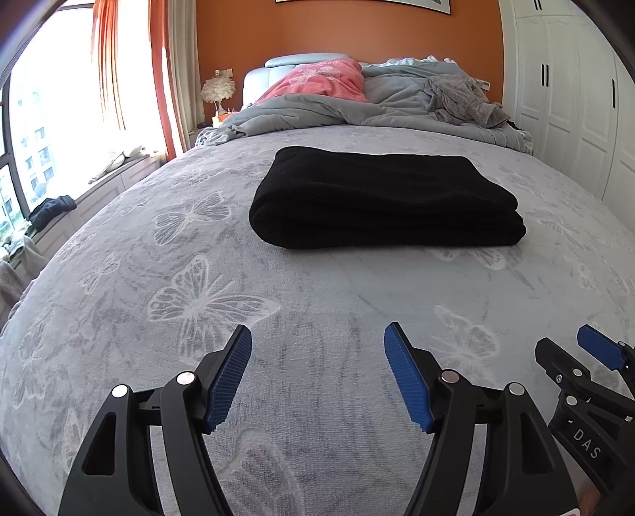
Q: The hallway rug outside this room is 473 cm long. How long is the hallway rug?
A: The hallway rug is 473 cm long.
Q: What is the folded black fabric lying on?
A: It is lying on the bed.
Q: How much distance separates the camera from the pink pillow seen at (x=318, y=79) (centimeters)? Leave out the unit.
A: 95.1
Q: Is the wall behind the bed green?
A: No, the wall behind the bed is orange.
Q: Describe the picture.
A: A gripper with blue-padded fingers faces a folded black cloth on a grey butterfly-patterned bed, in a bedroom with an orange wall, white wardrobes and a bright window.
